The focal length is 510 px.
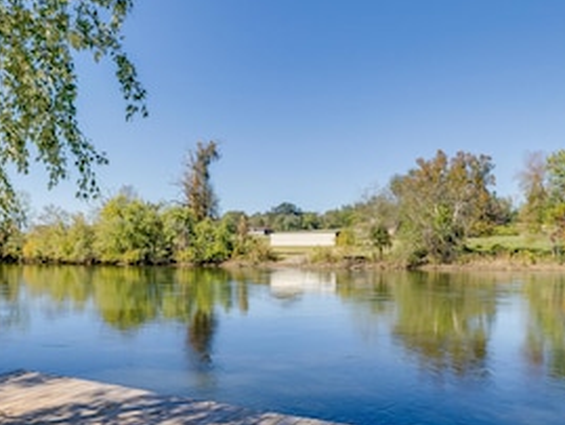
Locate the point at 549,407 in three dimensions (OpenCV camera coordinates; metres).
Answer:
(4.34, 3.29, 8.79)

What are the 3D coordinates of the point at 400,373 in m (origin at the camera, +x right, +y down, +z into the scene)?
(2.31, 3.34, 10.52)

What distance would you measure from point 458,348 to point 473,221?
140 feet

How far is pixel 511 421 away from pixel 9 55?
8207mm

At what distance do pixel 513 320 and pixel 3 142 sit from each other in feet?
54.4

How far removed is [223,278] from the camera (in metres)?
32.9

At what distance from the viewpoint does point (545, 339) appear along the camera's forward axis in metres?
14.3

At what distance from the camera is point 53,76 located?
169 inches

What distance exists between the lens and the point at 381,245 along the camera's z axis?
45163mm

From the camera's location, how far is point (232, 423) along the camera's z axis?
4659 mm

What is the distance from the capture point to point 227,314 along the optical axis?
18.0 meters

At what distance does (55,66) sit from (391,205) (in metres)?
49.8

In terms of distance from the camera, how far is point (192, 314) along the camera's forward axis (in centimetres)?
1791

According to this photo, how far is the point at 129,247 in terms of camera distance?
4423 centimetres

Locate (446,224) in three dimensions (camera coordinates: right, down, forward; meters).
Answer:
(13.11, 1.29, 44.46)

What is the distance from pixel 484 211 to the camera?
56.1 metres
